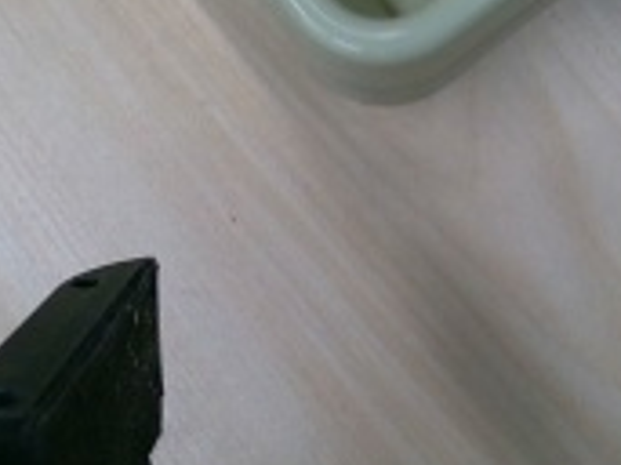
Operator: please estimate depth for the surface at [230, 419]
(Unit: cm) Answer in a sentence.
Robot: The surface at [230, 419] sits 17.3 centimeters from the camera.
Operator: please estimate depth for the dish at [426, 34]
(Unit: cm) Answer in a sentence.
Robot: The dish at [426, 34] sits 13.6 centimeters from the camera.
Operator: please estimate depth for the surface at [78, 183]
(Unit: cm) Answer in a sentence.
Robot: The surface at [78, 183] sits 17.7 centimeters from the camera.
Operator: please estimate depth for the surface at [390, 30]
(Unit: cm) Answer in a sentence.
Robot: The surface at [390, 30] sits 13.7 centimeters from the camera.
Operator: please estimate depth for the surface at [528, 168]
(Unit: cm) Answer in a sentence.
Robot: The surface at [528, 168] sits 16.5 centimeters from the camera.
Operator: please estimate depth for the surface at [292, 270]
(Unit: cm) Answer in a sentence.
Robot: The surface at [292, 270] sits 17.1 centimeters from the camera.
